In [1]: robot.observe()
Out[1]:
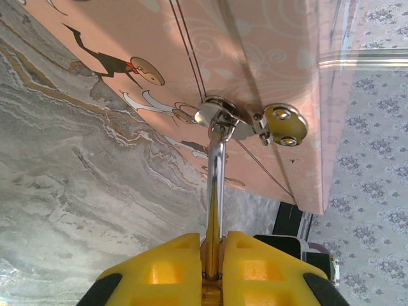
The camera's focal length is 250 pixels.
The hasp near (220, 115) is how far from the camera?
~8.3 cm
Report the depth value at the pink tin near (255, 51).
~5.6 cm
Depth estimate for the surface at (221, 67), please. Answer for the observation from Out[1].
~6.7 cm
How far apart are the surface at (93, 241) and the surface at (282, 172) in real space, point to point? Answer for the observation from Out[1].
~9.6 cm
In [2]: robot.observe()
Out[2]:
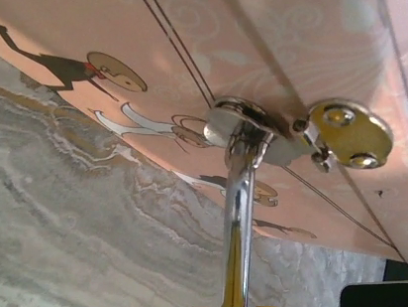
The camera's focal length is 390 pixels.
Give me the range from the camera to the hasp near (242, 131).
~7.9 cm
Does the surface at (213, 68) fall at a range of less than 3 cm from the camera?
No
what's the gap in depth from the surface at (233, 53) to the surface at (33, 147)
~4.1 cm
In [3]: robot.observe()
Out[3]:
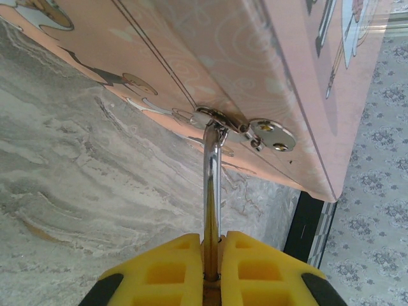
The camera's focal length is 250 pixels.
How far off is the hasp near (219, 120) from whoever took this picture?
~7.5 cm
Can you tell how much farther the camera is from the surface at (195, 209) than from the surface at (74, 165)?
~8.2 cm
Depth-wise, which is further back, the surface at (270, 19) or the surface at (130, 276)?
The surface at (130, 276)
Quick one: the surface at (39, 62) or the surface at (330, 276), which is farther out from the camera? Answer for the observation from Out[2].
The surface at (330, 276)
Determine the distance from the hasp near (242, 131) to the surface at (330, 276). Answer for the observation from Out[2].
~23.0 cm
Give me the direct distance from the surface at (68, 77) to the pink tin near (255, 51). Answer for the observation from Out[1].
~7.3 cm
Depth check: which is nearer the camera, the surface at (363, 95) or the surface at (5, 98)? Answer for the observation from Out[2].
The surface at (363, 95)
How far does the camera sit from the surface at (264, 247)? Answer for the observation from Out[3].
~7.6 cm
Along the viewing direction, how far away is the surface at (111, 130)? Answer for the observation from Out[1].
~11.4 cm
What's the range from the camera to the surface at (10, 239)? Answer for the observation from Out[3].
~9.3 cm
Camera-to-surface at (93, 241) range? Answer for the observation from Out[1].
~11.6 cm
